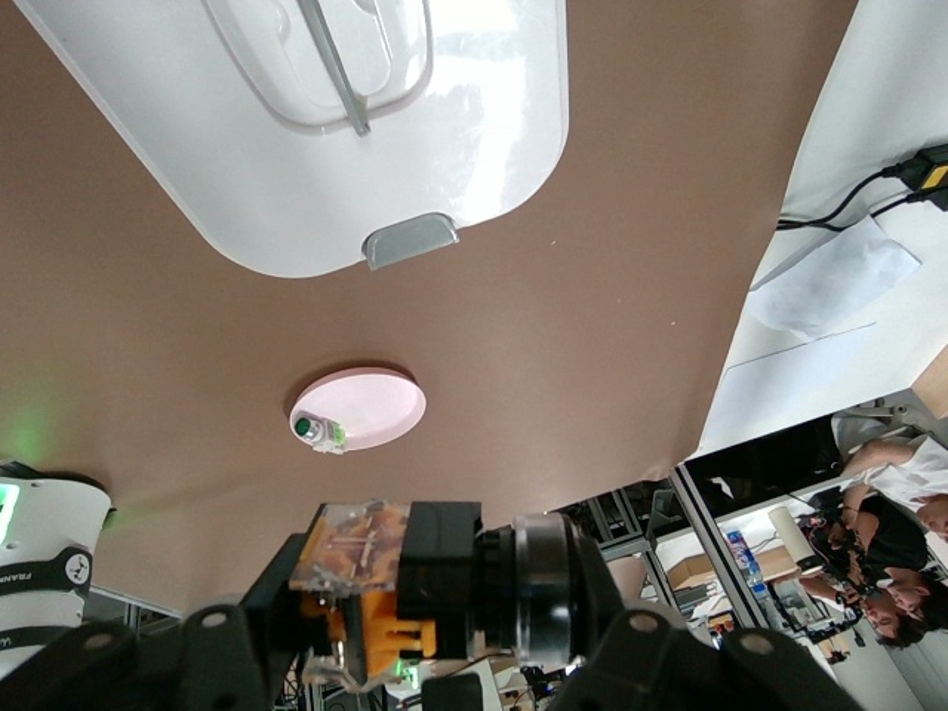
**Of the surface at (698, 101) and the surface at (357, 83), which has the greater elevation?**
The surface at (357, 83) is higher.

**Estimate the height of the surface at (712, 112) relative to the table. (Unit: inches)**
It's 0.0 in up.

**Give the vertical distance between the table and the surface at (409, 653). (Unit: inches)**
It's 16.6 in up.

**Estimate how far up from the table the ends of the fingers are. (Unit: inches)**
The tips are 15.8 in up.

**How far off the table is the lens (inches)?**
The camera is at 17.6 in.

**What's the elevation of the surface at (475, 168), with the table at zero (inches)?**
Its height is 6.0 in.

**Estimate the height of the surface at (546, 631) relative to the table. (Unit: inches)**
Its height is 16.8 in.

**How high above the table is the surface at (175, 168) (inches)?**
It's 6.0 in up.

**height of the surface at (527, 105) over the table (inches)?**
It's 6.0 in up.

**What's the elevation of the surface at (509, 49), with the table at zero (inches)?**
It's 6.0 in up.

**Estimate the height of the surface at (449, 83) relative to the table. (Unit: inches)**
It's 6.0 in up.

